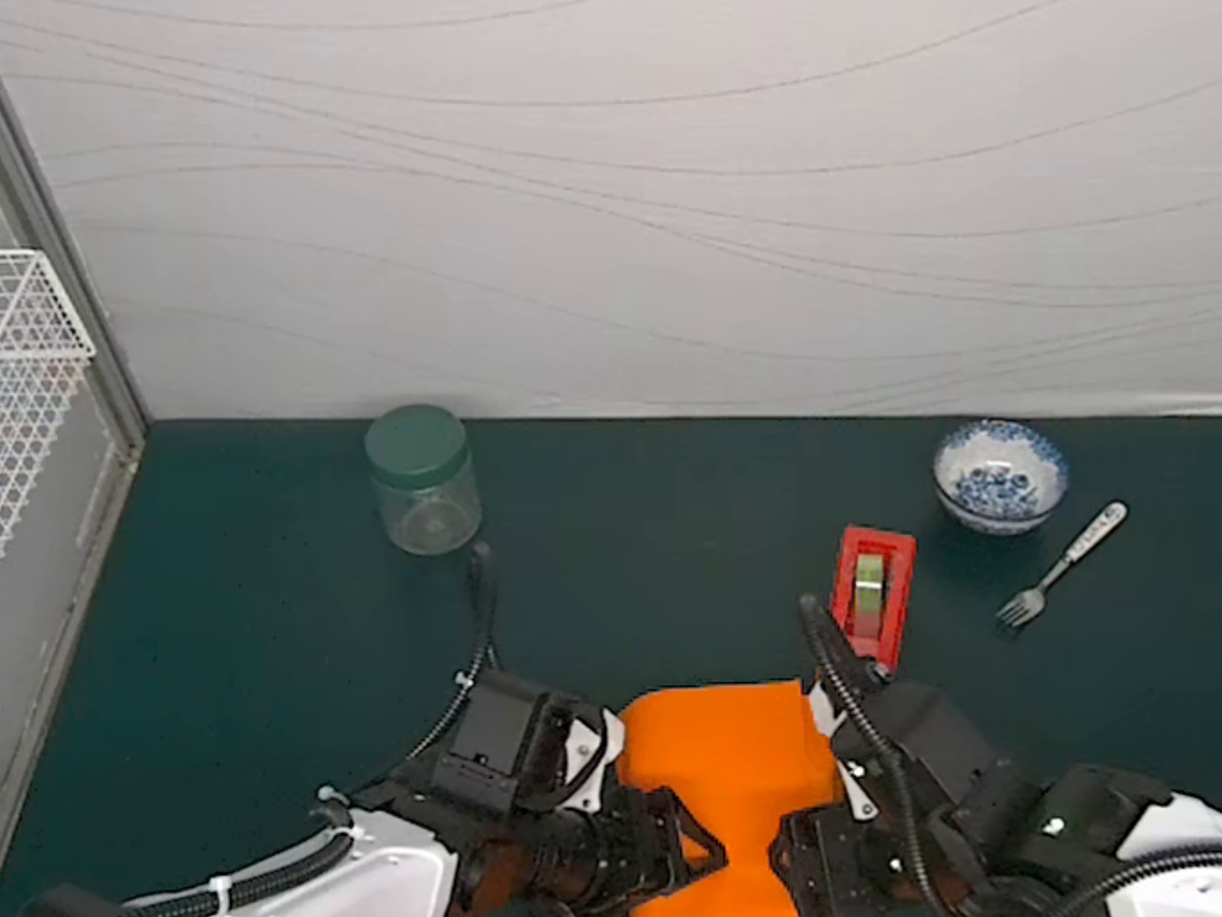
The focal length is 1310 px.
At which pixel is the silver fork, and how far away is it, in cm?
(1027, 607), 111.5 cm
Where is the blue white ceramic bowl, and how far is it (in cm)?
(1000, 476), 118.2 cm
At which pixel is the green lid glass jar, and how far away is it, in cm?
(420, 463), 107.4 cm
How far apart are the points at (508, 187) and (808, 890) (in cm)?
62.7
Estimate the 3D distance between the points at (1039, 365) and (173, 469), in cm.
82.3
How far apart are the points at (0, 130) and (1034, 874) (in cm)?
92.8
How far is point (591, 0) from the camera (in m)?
0.959
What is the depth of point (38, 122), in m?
1.025
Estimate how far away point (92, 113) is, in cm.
101.9
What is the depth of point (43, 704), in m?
1.099
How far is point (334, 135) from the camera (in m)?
1.042
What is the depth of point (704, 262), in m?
1.149
